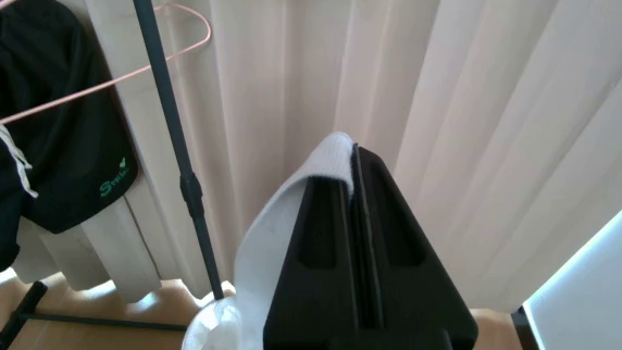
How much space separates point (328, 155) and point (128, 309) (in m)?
1.475

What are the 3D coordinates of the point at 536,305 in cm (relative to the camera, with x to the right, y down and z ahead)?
(82.8, 48.1, 126.4)

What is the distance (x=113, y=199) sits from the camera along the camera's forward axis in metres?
0.877

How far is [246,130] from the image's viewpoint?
2.759 feet

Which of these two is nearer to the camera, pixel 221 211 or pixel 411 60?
pixel 411 60

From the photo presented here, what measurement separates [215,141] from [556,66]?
29.15 inches

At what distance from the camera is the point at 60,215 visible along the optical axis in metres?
0.781

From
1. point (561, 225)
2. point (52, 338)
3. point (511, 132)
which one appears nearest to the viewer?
point (511, 132)

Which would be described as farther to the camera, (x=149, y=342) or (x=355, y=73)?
(x=149, y=342)

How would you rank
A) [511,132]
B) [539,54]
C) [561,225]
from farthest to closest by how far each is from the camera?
[561,225]
[511,132]
[539,54]

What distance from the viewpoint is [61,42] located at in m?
0.638

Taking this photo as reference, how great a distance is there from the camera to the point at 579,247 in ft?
3.355

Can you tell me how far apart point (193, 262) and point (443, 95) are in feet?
3.088

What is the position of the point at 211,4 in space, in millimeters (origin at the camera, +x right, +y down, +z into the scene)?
(-176, -301, 624)

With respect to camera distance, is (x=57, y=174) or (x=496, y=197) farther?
(x=496, y=197)

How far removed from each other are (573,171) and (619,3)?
406mm

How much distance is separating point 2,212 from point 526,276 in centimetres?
141.8

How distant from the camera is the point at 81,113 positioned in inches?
27.69

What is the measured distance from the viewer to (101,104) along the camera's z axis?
2.431 ft

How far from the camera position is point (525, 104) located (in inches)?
28.12

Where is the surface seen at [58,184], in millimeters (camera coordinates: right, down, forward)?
(-512, 19, 723)

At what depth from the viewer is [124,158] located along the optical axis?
2.777 ft

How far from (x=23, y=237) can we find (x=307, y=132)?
1.035 metres
